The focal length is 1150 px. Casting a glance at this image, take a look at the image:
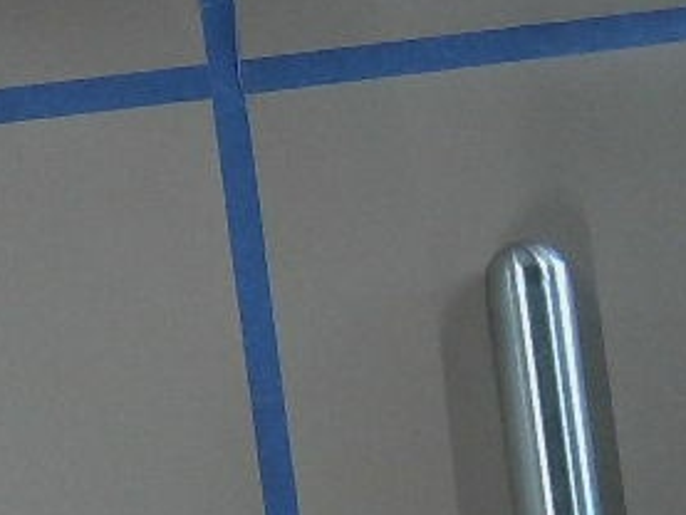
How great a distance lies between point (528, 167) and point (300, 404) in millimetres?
97

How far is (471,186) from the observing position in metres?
0.34

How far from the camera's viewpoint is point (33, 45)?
0.33 m

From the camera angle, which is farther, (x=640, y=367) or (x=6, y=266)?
(x=640, y=367)

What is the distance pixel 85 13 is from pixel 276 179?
0.236ft

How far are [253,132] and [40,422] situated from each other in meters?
0.10

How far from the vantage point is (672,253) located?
1.154 ft

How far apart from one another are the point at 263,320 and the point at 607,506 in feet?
0.39

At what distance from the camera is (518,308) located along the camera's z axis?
331mm

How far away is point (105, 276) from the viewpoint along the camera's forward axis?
331 millimetres

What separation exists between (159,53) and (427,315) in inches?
4.28

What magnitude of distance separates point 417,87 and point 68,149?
103mm

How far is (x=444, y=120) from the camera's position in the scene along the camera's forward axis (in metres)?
0.34

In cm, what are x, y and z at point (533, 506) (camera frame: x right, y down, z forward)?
(5.5, 7.2, 33.0)

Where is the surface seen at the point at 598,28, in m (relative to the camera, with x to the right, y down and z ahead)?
(0.074, -0.066, 0.351)

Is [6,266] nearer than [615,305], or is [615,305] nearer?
[6,266]

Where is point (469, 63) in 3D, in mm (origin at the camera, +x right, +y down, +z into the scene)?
(36, -56, 346)

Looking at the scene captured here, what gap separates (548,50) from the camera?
34.9 cm

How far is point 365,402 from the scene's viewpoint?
33.9 cm

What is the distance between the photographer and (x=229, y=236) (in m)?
0.34
